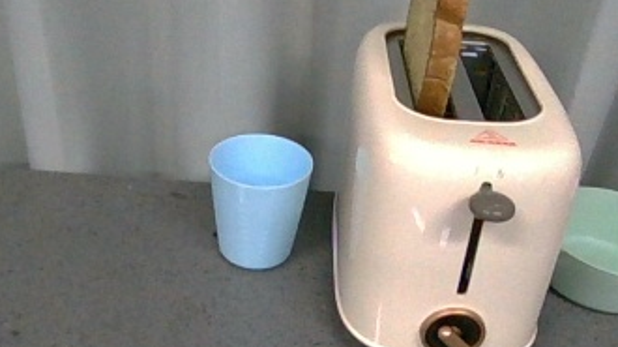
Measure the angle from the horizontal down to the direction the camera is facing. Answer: 29 degrees.
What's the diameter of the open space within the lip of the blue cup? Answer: 3.1 in.
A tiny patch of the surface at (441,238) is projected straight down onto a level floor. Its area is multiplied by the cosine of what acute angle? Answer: 90 degrees.
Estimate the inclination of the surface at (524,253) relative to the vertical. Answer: 3 degrees.
